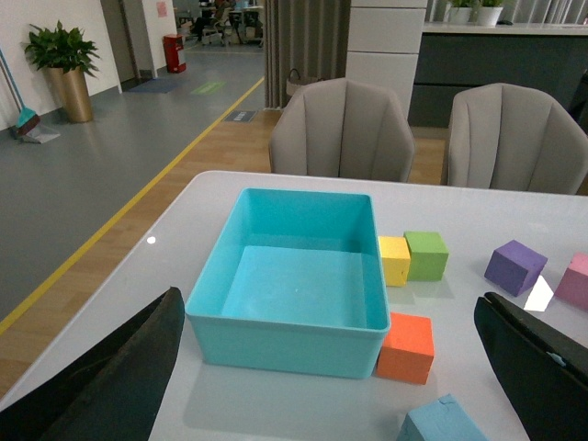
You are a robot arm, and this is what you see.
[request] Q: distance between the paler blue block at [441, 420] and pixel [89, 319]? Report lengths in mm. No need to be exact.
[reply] roughly 505 mm
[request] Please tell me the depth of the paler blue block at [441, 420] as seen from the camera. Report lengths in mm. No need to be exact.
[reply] roughly 361 mm
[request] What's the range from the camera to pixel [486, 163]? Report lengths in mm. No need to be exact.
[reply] roughly 1071 mm
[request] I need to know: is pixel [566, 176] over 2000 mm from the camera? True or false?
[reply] false
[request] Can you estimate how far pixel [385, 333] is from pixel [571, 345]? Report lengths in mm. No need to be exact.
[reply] roughly 347 mm
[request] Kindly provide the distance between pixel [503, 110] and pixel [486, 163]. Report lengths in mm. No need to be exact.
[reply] roughly 152 mm
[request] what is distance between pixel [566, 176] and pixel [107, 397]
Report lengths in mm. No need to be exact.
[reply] roughly 1252 mm
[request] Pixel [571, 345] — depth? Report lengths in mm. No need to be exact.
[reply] roughly 76 mm
